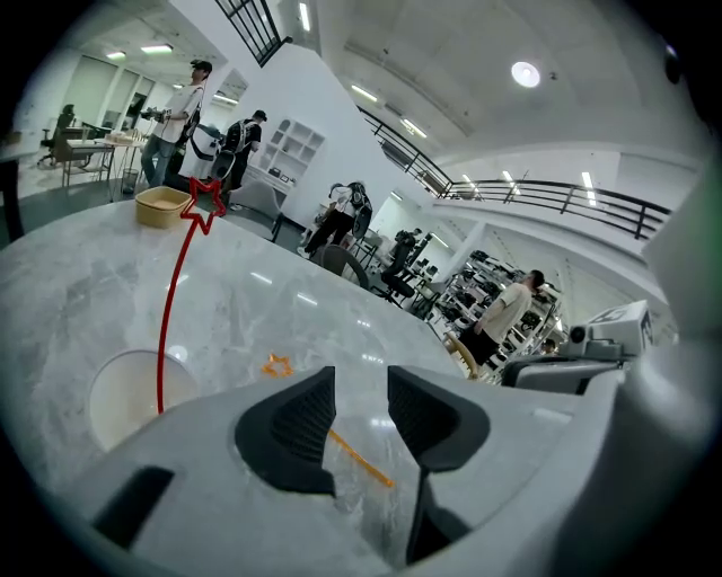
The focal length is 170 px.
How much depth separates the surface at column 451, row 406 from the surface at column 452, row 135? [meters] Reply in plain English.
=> 3.45 m farther.
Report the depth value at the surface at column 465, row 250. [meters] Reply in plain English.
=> Roughly 3.17 m.
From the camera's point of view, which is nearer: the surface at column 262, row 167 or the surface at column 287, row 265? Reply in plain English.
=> The surface at column 287, row 265 sits closer.
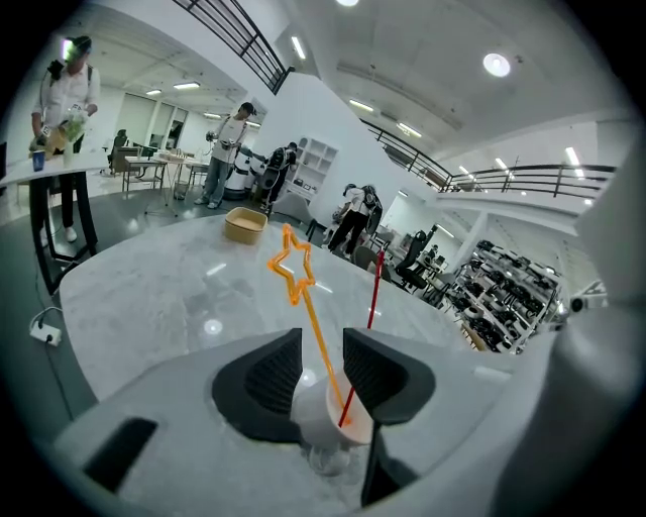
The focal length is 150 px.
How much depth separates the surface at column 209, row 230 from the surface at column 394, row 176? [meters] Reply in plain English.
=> 2.89 m farther.
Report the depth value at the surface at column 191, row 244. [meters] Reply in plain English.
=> Roughly 0.30 m.
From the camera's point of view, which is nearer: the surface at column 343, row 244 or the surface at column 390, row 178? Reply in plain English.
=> The surface at column 343, row 244 sits closer.
